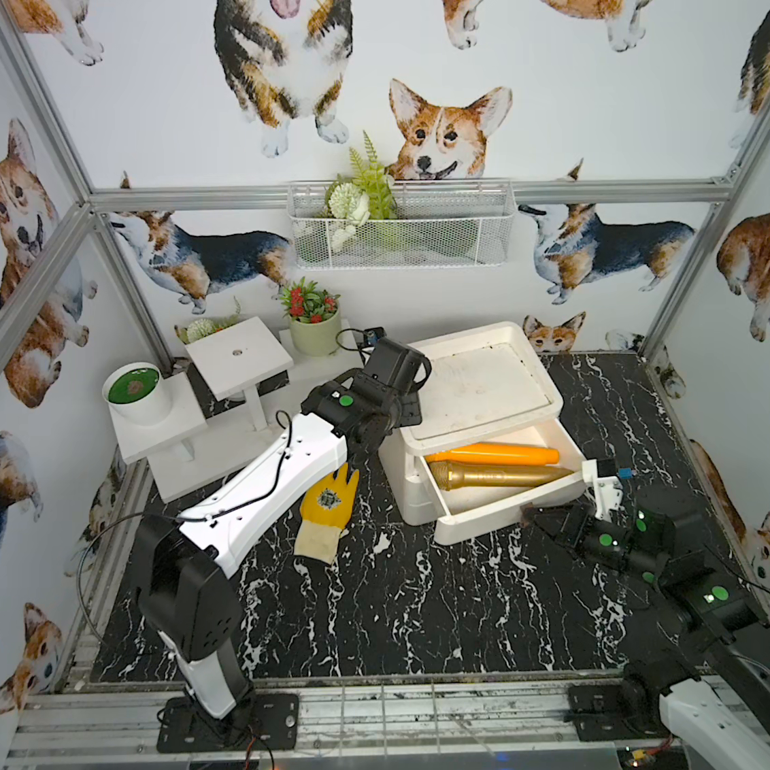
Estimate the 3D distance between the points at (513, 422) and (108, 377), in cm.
69.3
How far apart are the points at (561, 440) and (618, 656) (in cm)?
35.7
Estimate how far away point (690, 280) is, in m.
1.086
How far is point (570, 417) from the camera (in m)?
1.134
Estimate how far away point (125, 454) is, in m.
0.875
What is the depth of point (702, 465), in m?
1.094
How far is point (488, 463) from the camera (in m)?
0.829
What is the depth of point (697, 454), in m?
1.112
